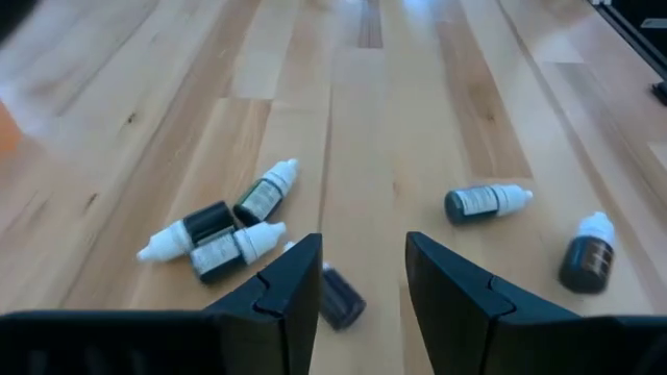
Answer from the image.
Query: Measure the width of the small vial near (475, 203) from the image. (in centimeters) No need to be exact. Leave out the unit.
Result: 2
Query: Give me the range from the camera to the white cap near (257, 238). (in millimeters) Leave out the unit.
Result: 167
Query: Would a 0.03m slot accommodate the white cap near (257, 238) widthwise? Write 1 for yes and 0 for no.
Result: 1
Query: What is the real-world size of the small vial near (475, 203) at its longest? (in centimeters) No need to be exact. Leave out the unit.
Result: 5
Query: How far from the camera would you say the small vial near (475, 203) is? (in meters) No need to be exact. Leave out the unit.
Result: 0.18
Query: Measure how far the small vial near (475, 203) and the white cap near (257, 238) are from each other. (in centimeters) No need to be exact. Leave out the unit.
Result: 11
